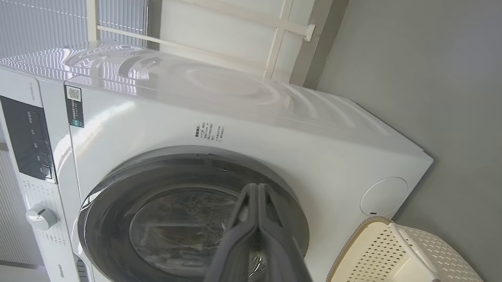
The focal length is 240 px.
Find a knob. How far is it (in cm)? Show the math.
Pixel: (41, 217)
Endpoints: (34, 206), (49, 228)
Apparent size = √((49 - 34)² + (228 - 206)²) = 27 px
Actual size ≈ 5.1 cm
Distance = focal length × actual size / apparent size = 240 × 5.1 / 27 = 45.3 cm
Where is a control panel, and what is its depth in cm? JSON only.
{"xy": [31, 142], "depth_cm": 38.2}
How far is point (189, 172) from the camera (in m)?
0.381
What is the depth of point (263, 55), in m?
1.066
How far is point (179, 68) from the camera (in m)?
0.543
